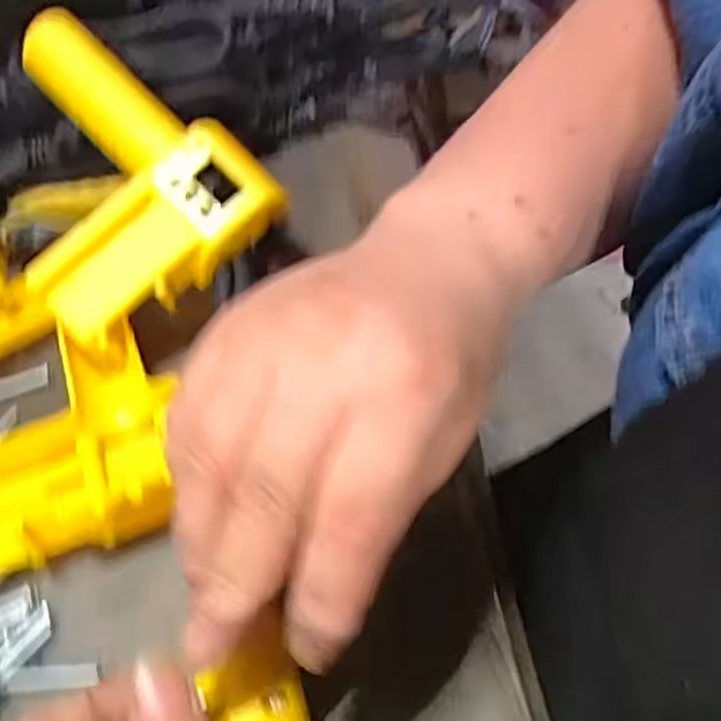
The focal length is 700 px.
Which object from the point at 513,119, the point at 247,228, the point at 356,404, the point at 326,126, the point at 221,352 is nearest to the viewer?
the point at 356,404

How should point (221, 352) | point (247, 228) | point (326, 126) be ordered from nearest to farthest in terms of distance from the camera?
point (221, 352)
point (247, 228)
point (326, 126)

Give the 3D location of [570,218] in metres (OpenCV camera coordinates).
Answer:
(0.070, -0.047, 0.250)

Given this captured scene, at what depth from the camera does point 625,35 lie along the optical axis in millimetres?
294

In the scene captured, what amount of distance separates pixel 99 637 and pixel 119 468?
71 millimetres

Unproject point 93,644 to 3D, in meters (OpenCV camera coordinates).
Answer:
(-0.101, 0.108, 0.247)

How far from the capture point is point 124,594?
257mm

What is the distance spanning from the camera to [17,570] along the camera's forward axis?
0.831 feet

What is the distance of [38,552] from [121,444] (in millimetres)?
57

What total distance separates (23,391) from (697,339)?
0.283 m

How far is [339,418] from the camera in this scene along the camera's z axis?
0.166 meters

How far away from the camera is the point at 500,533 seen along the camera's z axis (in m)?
0.306

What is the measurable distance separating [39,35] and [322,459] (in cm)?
28.9

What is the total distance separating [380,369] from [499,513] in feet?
0.545

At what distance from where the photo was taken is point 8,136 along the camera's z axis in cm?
36.0

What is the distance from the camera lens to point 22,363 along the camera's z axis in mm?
328

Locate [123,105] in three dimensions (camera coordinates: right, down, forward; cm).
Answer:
(-11.4, -12.0, 33.5)

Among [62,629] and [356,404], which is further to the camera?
[62,629]

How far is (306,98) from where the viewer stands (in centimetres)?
40.0

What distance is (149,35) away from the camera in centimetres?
36.5

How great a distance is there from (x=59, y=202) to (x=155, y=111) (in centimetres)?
7.6

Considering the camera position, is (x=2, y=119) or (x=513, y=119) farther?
(x=2, y=119)

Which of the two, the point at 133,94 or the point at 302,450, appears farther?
the point at 133,94
